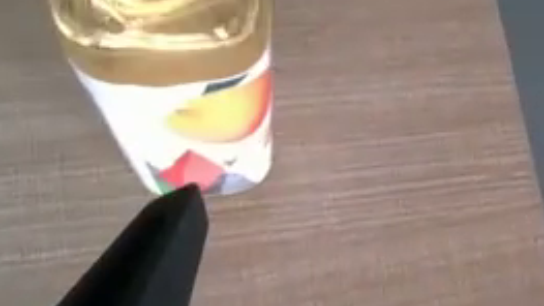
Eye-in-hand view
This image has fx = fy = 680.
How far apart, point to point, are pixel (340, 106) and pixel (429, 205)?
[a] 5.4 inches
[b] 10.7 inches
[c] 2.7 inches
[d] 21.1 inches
c
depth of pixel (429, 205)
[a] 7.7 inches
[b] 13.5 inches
b
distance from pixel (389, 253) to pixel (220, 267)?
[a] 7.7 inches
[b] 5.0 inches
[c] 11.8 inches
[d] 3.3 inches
d
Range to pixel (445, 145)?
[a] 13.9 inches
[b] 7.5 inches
a
